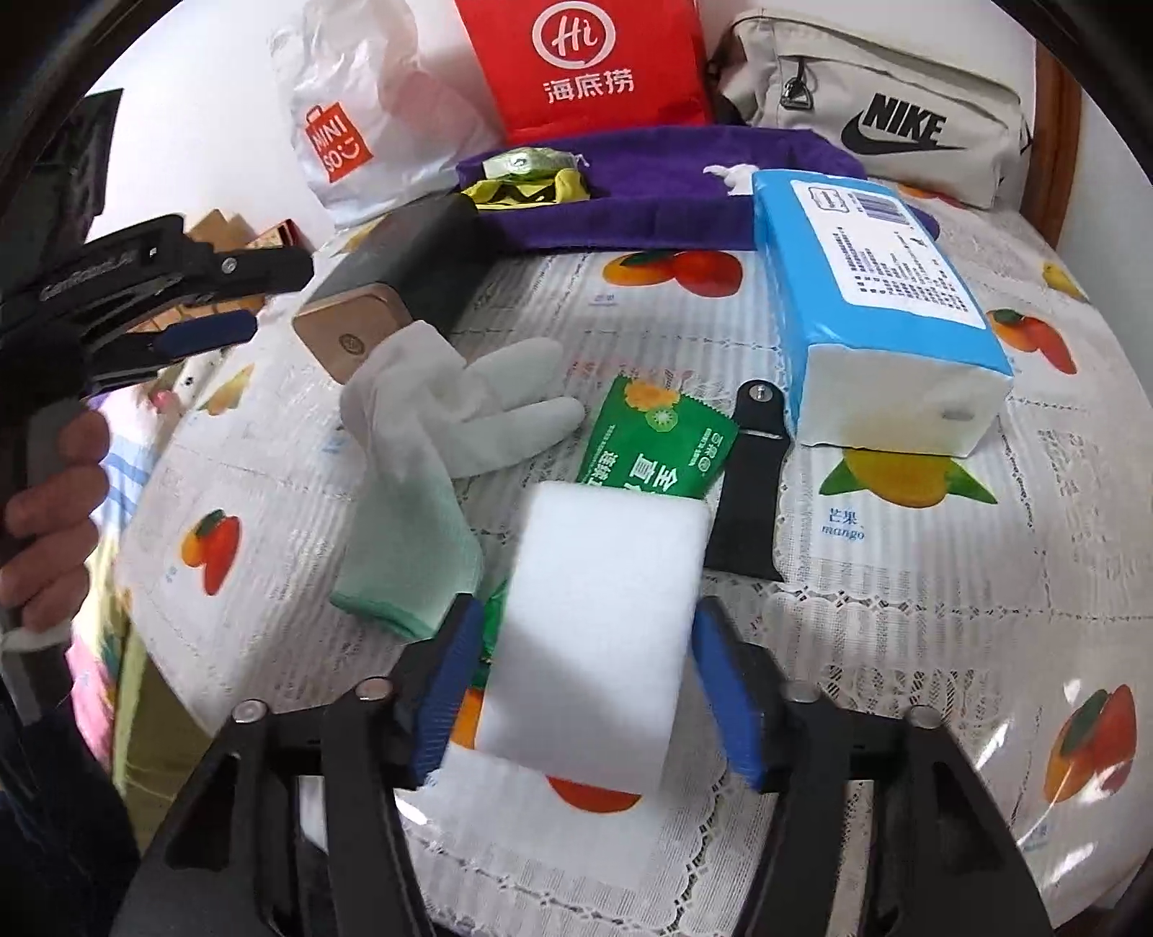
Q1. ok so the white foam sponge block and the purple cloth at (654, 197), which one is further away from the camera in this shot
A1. the purple cloth

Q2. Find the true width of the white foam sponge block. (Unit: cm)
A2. approx. 4.8 cm

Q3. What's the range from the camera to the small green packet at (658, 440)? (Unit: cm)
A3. approx. 16.4 cm

